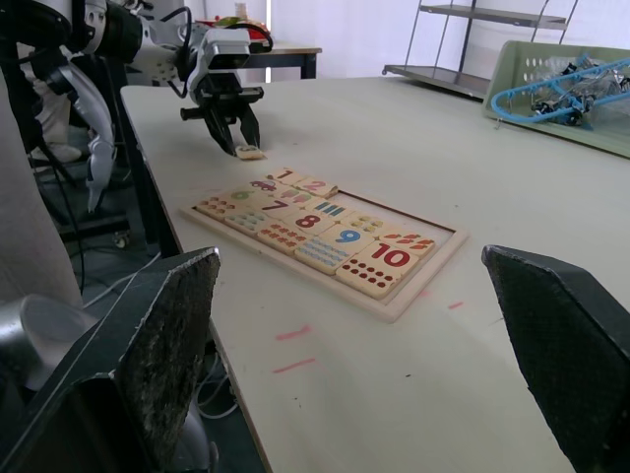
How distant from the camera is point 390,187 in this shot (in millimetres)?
372

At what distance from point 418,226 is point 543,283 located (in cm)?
23.7

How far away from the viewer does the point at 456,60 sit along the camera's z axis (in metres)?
1.044

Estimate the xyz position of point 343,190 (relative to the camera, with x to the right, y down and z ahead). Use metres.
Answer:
(0.029, -0.041, 0.360)

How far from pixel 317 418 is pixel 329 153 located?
335 mm

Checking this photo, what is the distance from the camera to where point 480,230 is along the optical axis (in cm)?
30.6

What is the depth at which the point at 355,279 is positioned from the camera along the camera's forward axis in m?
0.243

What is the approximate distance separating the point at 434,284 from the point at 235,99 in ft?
1.081

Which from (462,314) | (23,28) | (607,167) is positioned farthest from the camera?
(607,167)

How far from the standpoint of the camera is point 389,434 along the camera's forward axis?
0.160 meters

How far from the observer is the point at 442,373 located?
0.612 ft

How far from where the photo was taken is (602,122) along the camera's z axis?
550 millimetres

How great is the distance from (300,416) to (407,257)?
13.6 centimetres

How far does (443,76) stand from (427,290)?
0.746 metres

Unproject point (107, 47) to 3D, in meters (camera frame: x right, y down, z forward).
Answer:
(-0.228, -0.210, 0.424)

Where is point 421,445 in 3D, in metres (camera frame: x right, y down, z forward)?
(0.045, 0.086, 0.156)

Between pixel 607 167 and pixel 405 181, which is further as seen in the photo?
pixel 607 167

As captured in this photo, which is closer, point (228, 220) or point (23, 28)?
point (228, 220)

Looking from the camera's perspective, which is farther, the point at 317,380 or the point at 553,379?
the point at 317,380

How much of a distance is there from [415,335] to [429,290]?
0.042 meters

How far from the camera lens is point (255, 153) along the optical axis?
434 millimetres

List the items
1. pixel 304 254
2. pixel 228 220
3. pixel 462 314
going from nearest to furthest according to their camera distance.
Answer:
pixel 462 314
pixel 304 254
pixel 228 220

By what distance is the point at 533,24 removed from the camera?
67.7 centimetres
